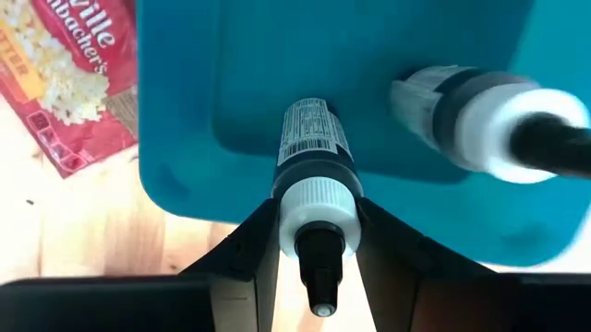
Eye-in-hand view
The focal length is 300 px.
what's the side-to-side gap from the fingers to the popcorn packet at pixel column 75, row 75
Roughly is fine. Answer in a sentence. The lateral shift required before the jaws line up with the popcorn packet at pixel column 75, row 75 is 13 cm left.
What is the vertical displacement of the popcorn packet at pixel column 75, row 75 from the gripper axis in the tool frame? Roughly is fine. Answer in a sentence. In the wrist view, the vertical jog that puts the tool tip in line with the popcorn packet at pixel column 75, row 75 is 4 cm up.
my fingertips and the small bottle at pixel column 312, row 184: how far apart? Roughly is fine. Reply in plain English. Straight-line range from the fingertips to the small bottle at pixel column 312, row 184: 2 cm.
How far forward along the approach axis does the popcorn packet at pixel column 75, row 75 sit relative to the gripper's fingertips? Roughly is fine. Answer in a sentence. The axial distance from the jaws to the popcorn packet at pixel column 75, row 75 is 8 cm.
